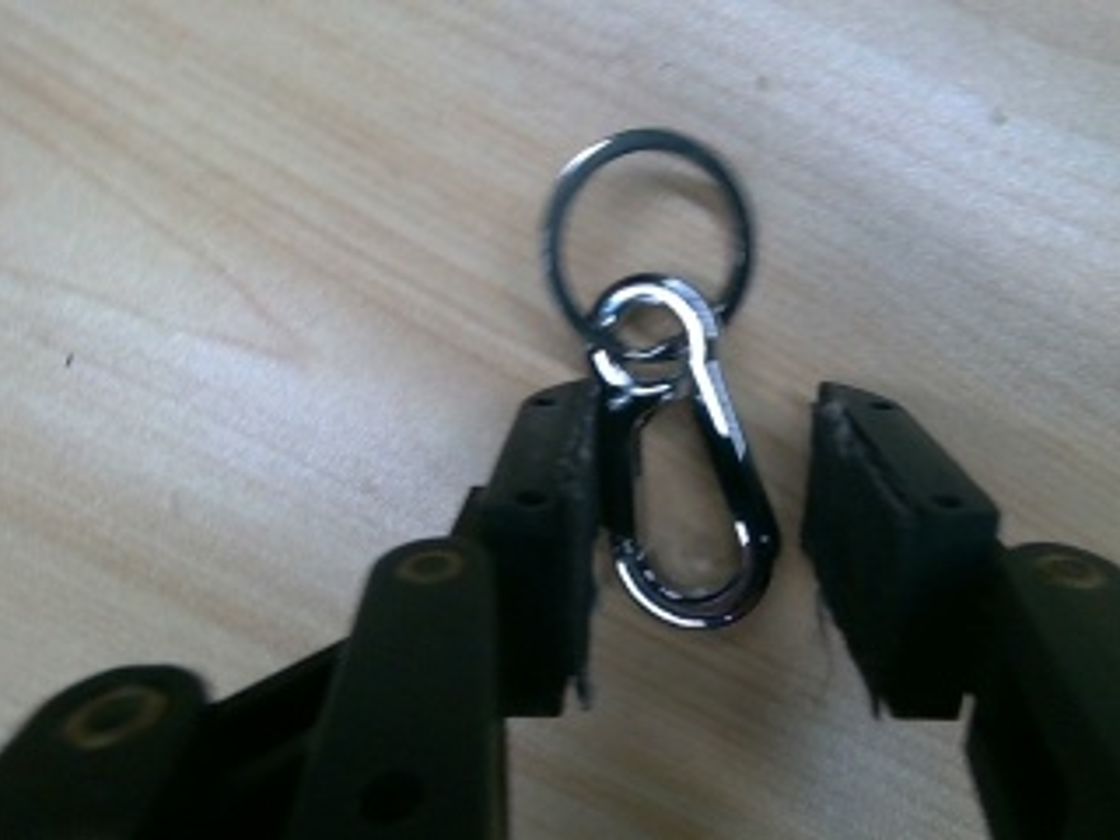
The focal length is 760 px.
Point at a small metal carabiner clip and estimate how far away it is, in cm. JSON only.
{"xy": [631, 397], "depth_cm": 9.2}
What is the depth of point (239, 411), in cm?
11.0
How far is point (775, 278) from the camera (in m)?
0.107
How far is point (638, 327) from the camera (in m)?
0.107
